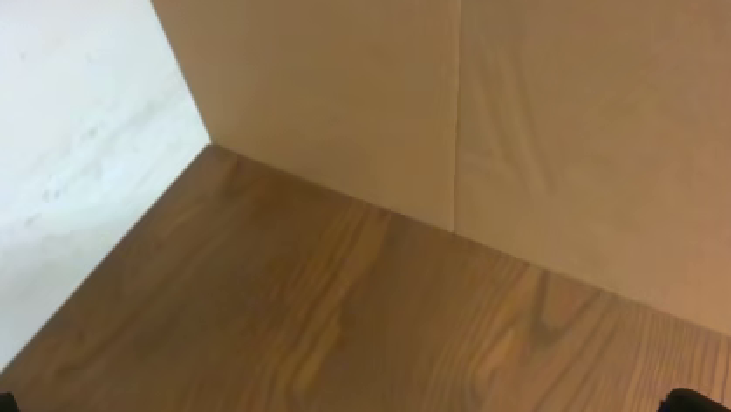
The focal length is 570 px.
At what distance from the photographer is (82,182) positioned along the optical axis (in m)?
0.70

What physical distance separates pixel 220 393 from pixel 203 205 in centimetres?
29.2

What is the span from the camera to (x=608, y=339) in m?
0.63

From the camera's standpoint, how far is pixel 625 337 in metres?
0.63

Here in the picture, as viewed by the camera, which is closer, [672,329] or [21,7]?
[21,7]

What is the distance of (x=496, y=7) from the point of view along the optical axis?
0.47m

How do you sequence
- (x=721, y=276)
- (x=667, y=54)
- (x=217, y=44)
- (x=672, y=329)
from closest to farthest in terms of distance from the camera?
(x=667, y=54), (x=721, y=276), (x=672, y=329), (x=217, y=44)

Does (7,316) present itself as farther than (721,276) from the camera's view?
Yes

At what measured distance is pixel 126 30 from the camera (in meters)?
0.69

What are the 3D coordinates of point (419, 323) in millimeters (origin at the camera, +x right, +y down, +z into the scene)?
(63, 139, 666)

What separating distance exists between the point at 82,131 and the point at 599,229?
60.6 centimetres

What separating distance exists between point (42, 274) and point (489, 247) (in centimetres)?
56.7

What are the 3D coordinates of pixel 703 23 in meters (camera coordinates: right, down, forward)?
(0.229, -0.123, 0.397)

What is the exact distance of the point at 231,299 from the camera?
711 millimetres

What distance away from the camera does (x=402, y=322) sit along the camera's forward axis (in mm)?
669

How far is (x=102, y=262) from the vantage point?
30.25 inches

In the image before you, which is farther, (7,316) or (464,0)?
(7,316)

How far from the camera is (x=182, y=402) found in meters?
0.63

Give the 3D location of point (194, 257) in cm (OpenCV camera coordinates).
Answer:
(-23.3, 7.0, 75.9)

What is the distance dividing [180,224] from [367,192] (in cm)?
27.1

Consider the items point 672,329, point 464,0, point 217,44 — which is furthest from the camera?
point 217,44

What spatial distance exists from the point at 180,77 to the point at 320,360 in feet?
1.45

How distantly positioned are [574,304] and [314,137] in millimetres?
378
